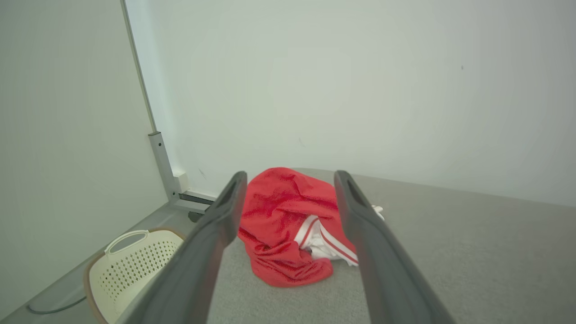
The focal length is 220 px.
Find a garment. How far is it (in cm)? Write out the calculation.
Pixel: (283, 211)
Edges: (270, 168), (310, 283)
Size in pixels = √((310 − 270)² + (283 − 168)²) = 122 px
Actual size ≈ 16.1 cm
Distance = focal length × actual size ÷ size in pixels = 220 × 16.1 ÷ 122 = 29.0 cm
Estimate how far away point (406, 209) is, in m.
0.39
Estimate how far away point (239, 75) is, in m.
0.71
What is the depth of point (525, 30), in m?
0.43
